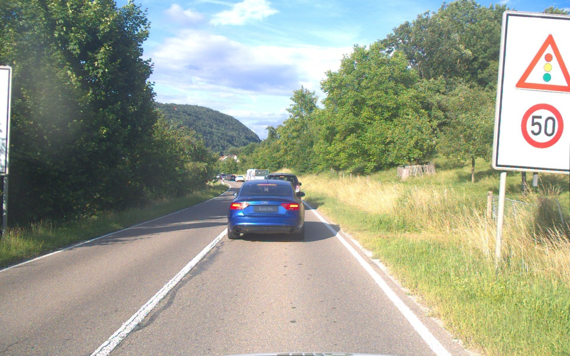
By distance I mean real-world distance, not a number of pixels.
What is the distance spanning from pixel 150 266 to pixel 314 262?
278 cm

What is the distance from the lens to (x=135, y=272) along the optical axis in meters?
7.33

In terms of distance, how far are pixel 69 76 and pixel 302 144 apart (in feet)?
185

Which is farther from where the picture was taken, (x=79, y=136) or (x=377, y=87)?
(x=377, y=87)

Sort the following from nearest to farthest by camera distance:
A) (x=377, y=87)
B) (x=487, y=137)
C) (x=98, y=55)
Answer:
(x=487, y=137) → (x=98, y=55) → (x=377, y=87)

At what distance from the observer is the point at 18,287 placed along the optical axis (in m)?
6.35

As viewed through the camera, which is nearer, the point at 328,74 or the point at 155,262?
the point at 155,262

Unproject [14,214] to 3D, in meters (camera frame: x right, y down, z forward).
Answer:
(-7.29, 0.99, 12.67)

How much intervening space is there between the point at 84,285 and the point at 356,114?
39634 mm

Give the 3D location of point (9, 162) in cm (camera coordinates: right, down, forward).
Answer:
(-549, -24, 940)

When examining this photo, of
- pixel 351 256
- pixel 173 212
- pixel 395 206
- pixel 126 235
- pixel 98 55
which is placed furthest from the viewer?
pixel 173 212

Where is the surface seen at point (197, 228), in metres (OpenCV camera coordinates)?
(-2.59, 1.43, 13.50)

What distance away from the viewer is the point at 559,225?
984cm

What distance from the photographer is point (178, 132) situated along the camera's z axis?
42664 millimetres

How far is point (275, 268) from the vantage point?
7.83 metres

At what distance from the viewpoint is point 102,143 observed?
14961 millimetres

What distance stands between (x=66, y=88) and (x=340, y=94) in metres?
32.8

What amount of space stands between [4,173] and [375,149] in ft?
113

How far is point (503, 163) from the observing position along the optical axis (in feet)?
21.0

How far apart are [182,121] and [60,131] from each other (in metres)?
31.7

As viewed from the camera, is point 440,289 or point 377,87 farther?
point 377,87

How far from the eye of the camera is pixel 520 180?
688cm

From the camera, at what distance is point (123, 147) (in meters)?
16.5
